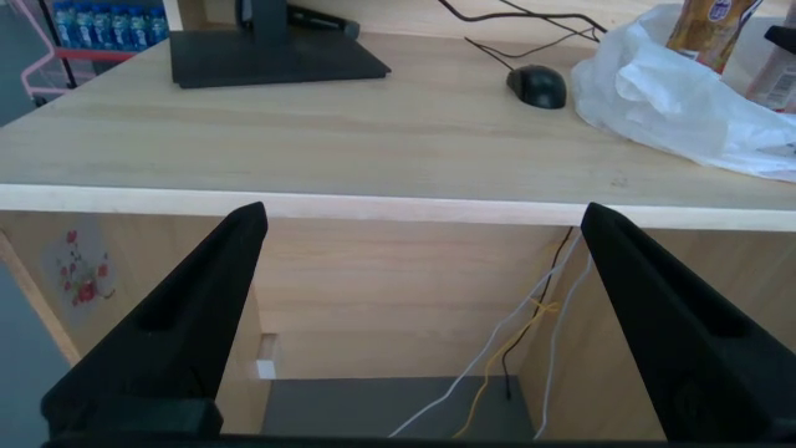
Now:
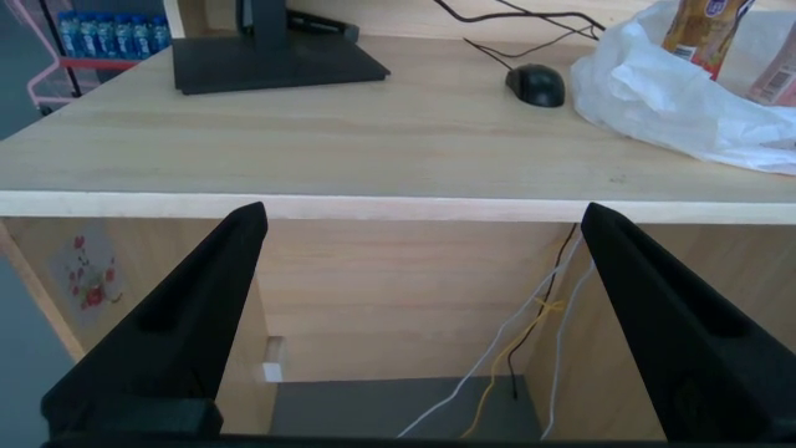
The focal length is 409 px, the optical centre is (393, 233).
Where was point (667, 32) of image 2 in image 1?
[670, 36]
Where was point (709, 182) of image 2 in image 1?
[710, 187]
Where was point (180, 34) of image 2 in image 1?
[178, 26]
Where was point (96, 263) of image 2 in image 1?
[88, 258]
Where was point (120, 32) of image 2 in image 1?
[116, 24]
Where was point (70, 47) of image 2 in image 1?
[65, 38]
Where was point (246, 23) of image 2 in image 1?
[246, 17]
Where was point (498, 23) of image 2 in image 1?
[499, 22]
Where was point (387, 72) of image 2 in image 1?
[388, 70]
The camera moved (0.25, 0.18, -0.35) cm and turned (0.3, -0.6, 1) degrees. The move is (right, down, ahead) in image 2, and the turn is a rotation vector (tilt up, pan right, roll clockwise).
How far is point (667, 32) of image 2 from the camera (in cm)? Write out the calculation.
Match in image 1: (670, 36)
Lens distortion: small
Corrected for the turn = (670, 36) rotated by (-0.3, 0.6, -1) degrees = (672, 32)
Parallax in x = 672 − 667 = 5 px, too small to triangulate
Depth by eye ≈ 41.4 cm
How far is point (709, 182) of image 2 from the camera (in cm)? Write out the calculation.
Match in image 1: (710, 187)
Lens distortion: small
Corrected for the turn = (710, 187) rotated by (-0.3, 0.6, -1) degrees = (716, 183)
Parallax in x = 716 − 709 = 7 px, too small to triangulate
Depth by eye ≈ 31.6 cm
